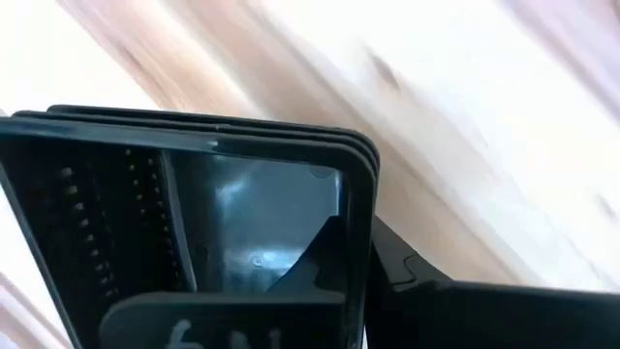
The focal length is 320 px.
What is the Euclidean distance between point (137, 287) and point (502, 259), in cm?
about 17.9cm
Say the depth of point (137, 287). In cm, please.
about 13.5cm
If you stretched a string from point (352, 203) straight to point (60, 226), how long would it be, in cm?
about 10.1cm
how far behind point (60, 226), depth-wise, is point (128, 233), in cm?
about 2.4cm
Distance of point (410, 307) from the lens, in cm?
about 5.4cm
